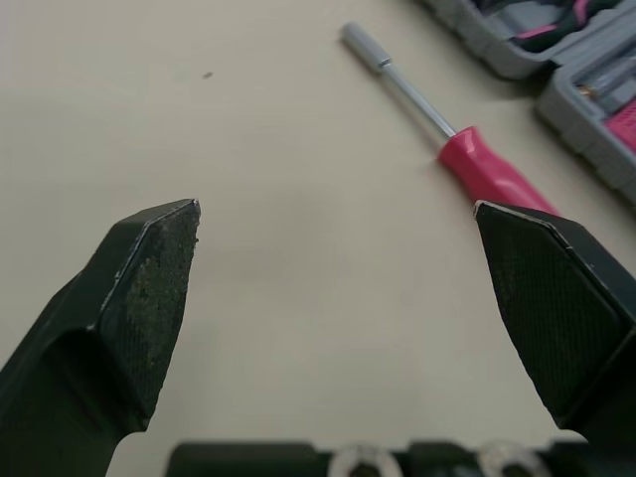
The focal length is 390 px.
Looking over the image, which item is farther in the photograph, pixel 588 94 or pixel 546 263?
pixel 588 94

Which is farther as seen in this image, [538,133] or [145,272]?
[538,133]

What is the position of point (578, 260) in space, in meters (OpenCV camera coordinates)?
(0.042, 0.004, 0.063)

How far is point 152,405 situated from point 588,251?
79mm

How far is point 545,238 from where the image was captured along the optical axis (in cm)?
7.0

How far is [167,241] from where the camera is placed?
0.251 ft

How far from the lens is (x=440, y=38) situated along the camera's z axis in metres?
0.215

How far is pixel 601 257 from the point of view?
0.063 metres

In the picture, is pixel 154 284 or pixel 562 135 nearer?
pixel 154 284

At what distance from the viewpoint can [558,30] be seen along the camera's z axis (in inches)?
8.12

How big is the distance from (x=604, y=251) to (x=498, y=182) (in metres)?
0.102

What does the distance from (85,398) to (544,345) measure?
0.076m

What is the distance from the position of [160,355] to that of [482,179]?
0.142 metres

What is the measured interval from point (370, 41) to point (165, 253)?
0.162m

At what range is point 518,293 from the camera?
0.256 feet

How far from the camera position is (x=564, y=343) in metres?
0.065

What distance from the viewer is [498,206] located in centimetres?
8.7

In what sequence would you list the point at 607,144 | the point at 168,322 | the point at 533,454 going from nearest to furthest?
the point at 533,454 < the point at 168,322 < the point at 607,144

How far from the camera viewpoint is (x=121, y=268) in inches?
2.37

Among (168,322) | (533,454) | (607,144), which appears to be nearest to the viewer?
(533,454)

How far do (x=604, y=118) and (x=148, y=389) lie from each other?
0.741 ft

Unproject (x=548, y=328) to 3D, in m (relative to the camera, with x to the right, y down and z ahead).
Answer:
(0.041, 0.016, 0.069)

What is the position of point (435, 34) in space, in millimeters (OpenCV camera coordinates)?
(65, -113, 215)
